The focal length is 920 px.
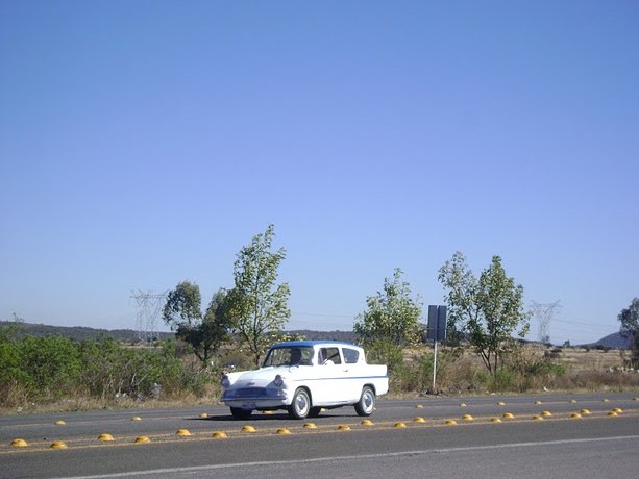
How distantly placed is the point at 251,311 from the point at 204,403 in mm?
8193

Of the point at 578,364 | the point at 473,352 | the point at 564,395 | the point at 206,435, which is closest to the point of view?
the point at 206,435

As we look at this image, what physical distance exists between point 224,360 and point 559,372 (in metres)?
15.7

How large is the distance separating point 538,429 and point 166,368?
14090 millimetres

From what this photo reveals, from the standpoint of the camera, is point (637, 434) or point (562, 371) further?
point (562, 371)

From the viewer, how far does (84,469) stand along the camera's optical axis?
1105 cm

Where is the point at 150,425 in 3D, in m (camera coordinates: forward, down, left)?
(17.80, 3.60, 3.26)

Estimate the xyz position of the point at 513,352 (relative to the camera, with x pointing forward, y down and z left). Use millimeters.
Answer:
(44869, 5515, -9451)

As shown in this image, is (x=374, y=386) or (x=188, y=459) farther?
(x=374, y=386)

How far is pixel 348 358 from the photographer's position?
2142 cm

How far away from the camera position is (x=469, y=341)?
46.2 meters

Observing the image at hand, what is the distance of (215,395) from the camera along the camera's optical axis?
1146 inches

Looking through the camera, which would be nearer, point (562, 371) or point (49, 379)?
point (49, 379)

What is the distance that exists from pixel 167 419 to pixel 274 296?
1587cm

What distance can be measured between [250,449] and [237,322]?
22.2 m

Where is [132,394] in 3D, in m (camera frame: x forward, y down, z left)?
(27.86, 4.69, 5.65)

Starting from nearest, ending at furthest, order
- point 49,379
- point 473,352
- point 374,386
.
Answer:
point 374,386 → point 49,379 → point 473,352

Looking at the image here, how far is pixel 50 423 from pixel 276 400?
15.3 feet

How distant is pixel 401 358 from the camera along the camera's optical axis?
36217 millimetres

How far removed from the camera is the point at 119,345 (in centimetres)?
2875

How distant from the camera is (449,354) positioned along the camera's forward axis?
131ft

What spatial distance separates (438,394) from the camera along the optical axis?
35403mm

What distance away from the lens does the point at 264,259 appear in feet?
117
